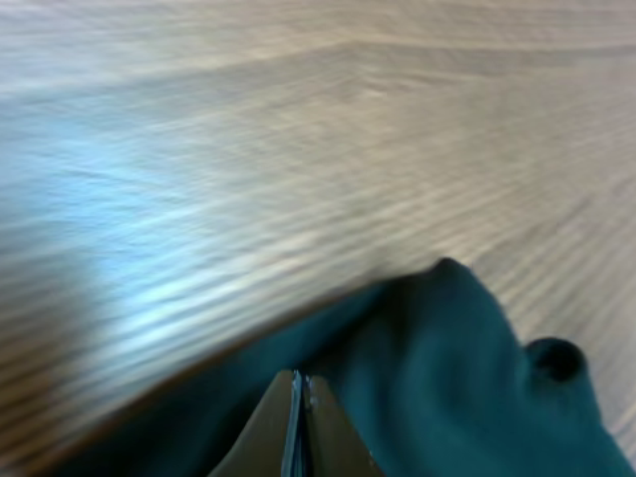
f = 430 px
What's the range from the camera to pixel (113, 168) (centimeters)? Return JSON.
Answer:
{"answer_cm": 11.5}
I'd like to know the distance between pixel (425, 29) and pixel (627, 137). (in centimeters) Return JSON.
Answer:
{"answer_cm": 19.1}
I want the one farther from the camera, pixel (448, 286) or pixel (627, 137). Return JSON.
Answer:
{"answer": "pixel (627, 137)"}
